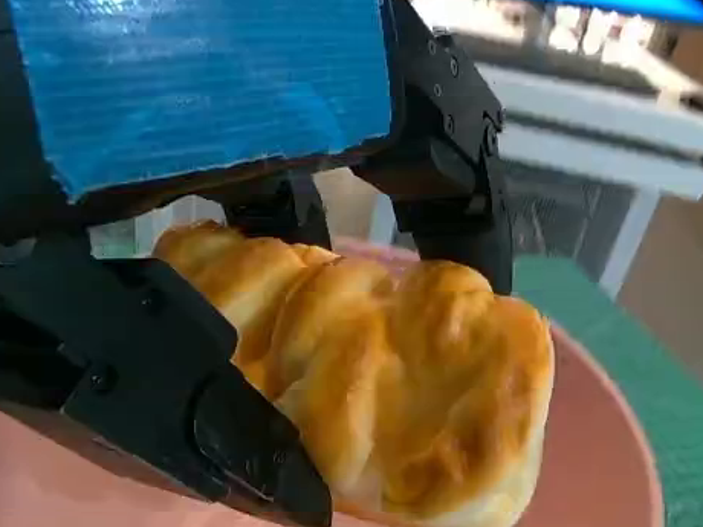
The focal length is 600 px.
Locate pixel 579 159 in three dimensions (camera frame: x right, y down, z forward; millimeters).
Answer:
(389, -177, 990)

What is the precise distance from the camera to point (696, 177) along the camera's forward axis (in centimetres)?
97.2

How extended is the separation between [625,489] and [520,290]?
0.27 m

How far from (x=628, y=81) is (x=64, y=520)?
1.11 metres

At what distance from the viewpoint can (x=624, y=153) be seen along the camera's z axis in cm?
96.9

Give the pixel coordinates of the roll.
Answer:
(396,397)

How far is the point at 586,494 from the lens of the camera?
0.19 meters

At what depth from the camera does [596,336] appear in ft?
1.32

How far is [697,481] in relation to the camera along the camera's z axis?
29.4cm

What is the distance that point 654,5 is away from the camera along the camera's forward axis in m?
1.01

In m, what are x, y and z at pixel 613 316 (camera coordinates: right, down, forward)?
(0.194, 0.040, 0.431)

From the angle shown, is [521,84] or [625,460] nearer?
[625,460]

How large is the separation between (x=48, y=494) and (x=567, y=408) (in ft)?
0.55

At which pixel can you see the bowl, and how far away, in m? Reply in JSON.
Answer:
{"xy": [579, 503], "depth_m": 0.193}

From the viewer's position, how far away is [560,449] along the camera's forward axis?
211mm

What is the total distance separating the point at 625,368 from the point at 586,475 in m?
0.20

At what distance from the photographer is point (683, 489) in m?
0.29
